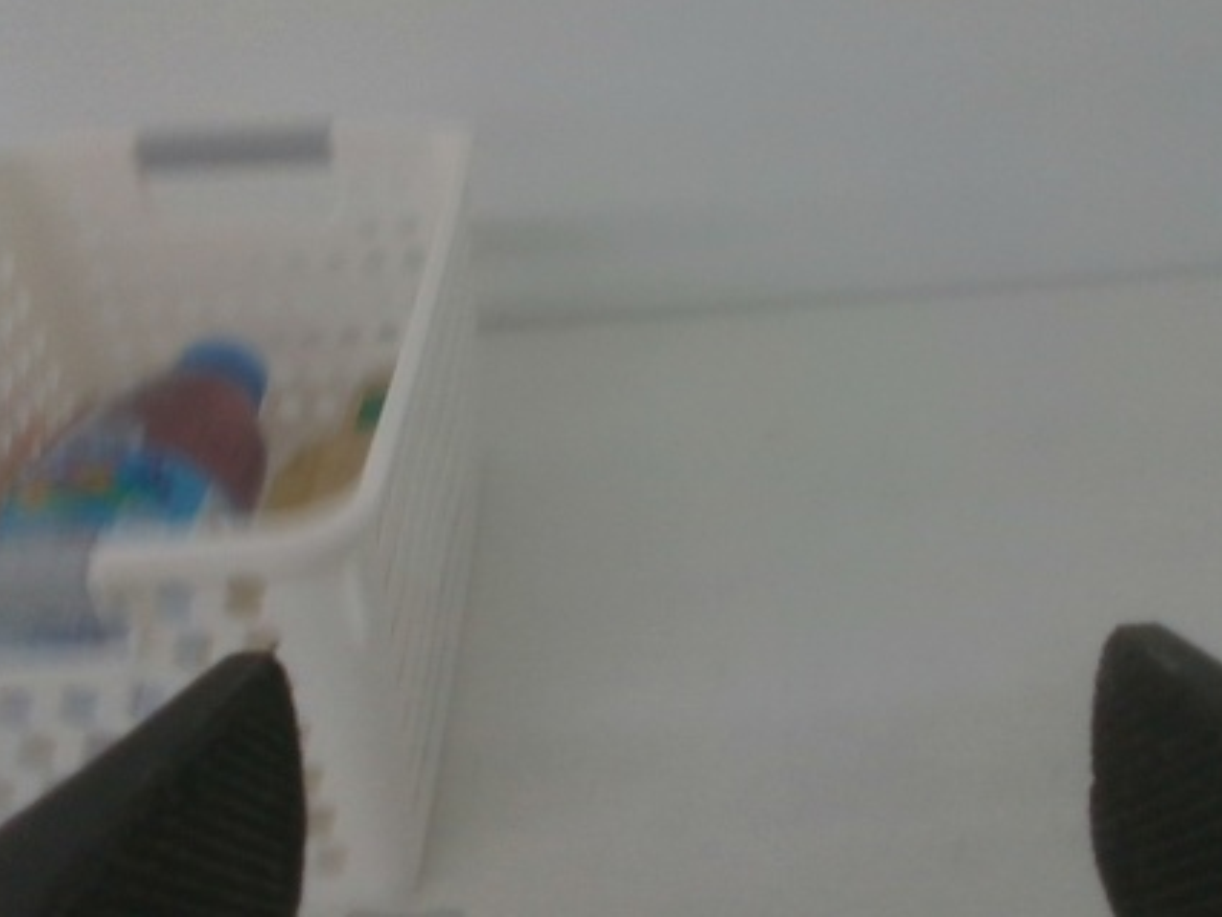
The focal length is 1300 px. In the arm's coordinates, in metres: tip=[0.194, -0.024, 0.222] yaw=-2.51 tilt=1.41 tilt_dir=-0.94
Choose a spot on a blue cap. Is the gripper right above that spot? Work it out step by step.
Blue cap: at (225, 357)
Spot straight below the gripper: below the image
Gap right in the image ≈ -0.163 m
Gap up in the image ≈ 0.336 m
Image right, in the arm's axes = (cos(yaw), sin(yaw)) = (cos(-2.51), sin(-2.51)) = (-0.807, -0.590)
Image up, in the arm's axes = (-sin(yaw), cos(yaw)) = (0.590, -0.807)
Move = gap right × image right + gap up × image up = -0.163 × (-0.807, -0.590) + 0.336 × (0.590, -0.807) = (0.330, -0.175) m
Goal = tip + move = (0.194, -0.024) + (0.330, -0.175) = (0.524, -0.199) m
Length of the move = √(0.330² + (-0.175)²) = 0.374 m
Lined up (within 0.02 m)? 0.374 ≥ 0.02, so no
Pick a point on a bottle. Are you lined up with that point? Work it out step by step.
Bottle: at (153, 461)
Spot straight below the gripper: below the image
Gap right in the image ≈ -0.154 m
Gap up in the image ≈ 0.239 m
Image right, in the arm's axes = (cos(yaw), sin(yaw)) = (cos(-2.51), sin(-2.51)) = (-0.807, -0.590)
Image up, in the arm's axes = (-sin(yaw), cos(yaw)) = (0.590, -0.807)
Move = gap right × image right + gap up × image up = -0.154 × (-0.807, -0.590) + 0.239 × (0.590, -0.807) = (0.265, -0.102) m
Goal = tip + move = (0.194, -0.024) + (0.265, -0.102) = (0.459, -0.126) m
Length of the move = √(0.265² + (-0.102)²) = 0.284 m
Lined up (within 0.02 m)? 0.284 ≥ 0.02, so no
